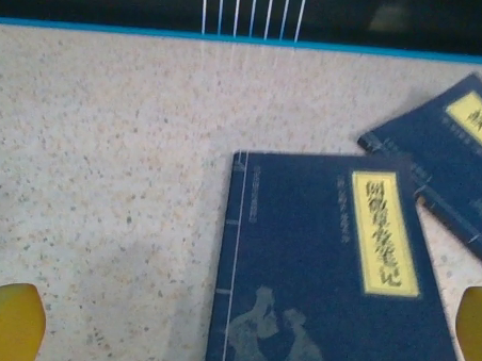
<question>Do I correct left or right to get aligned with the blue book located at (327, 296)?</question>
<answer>right</answer>
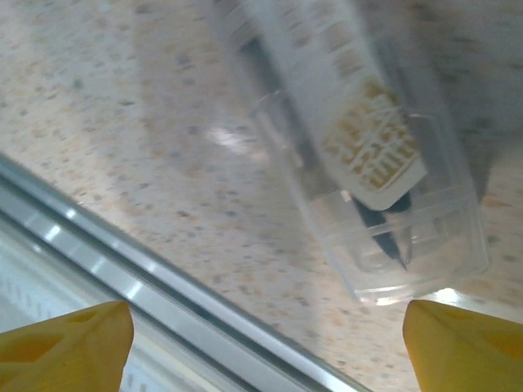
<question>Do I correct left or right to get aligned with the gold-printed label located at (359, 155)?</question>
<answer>right</answer>
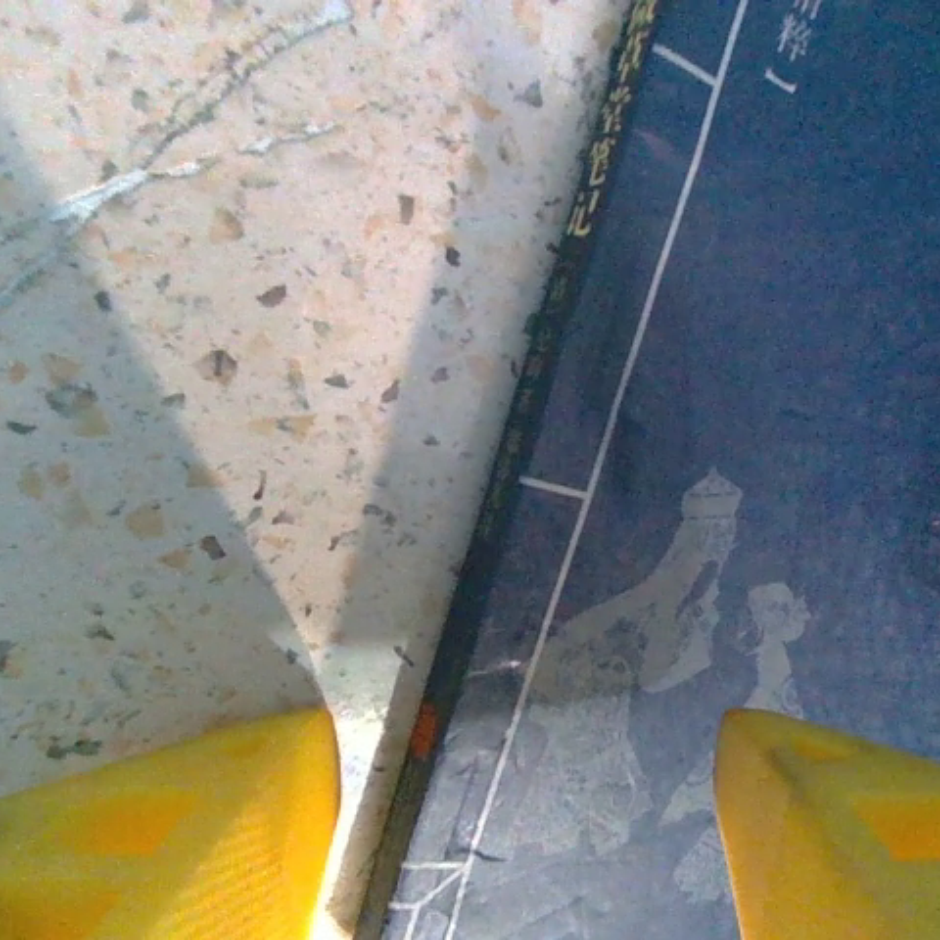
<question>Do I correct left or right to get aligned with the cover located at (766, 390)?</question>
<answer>right</answer>
